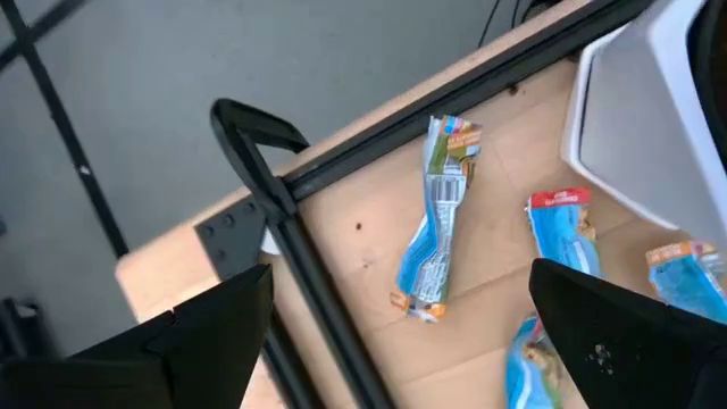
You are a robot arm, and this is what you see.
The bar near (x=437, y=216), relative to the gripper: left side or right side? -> For the bar near (x=437, y=216), it's right.
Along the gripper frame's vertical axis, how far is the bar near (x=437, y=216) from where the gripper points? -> It's 30 millimetres down.
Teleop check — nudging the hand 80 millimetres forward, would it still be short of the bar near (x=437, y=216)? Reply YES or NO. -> YES.
